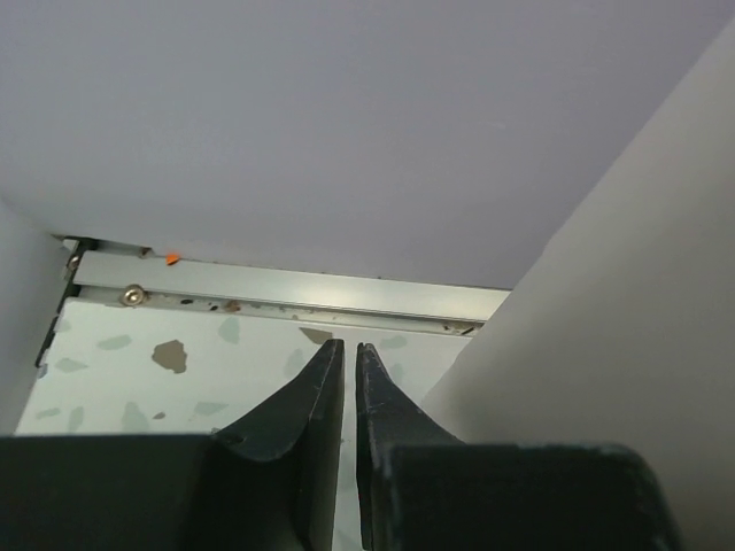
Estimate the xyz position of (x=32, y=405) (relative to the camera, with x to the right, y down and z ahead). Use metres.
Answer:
(-0.161, 0.060, 0.208)

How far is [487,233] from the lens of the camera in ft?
0.69

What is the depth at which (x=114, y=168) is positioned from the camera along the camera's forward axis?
0.634 ft

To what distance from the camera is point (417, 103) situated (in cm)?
14.5

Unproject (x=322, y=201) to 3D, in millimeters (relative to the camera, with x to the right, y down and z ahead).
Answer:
(-24, -35, 200)

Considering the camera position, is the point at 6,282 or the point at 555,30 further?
the point at 6,282

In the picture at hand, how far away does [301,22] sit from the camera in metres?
0.12

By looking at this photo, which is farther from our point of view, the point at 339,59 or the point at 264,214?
the point at 264,214

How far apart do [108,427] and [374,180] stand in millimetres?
166

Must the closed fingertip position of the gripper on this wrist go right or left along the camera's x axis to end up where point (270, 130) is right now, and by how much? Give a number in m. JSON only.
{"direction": "left", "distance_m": 0.030}

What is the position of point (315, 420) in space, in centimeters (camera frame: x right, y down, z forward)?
(-1.1, 2.7, 8.4)

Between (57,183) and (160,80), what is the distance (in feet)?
0.34

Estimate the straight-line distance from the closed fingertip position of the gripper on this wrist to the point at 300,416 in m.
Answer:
0.06

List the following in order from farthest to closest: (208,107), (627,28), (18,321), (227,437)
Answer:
(18,321) → (208,107) → (627,28) → (227,437)

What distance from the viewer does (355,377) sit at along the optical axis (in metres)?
0.11

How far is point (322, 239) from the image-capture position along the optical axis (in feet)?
0.75

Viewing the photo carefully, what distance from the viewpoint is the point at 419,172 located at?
176 mm

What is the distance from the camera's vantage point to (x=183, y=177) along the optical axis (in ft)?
0.64

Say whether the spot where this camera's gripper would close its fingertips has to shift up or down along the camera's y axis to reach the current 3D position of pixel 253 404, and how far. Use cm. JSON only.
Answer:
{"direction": "down", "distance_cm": 3.5}

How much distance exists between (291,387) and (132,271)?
19.6 cm

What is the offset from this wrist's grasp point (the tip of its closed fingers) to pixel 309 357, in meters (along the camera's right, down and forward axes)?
(-0.024, 0.015, 0.075)

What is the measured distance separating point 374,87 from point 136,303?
0.604ft

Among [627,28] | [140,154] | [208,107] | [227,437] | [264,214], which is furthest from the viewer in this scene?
[264,214]

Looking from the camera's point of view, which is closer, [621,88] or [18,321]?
[621,88]

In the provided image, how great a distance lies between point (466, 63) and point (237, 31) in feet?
0.22

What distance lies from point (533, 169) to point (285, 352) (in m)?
0.14

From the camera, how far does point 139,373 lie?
0.22 m
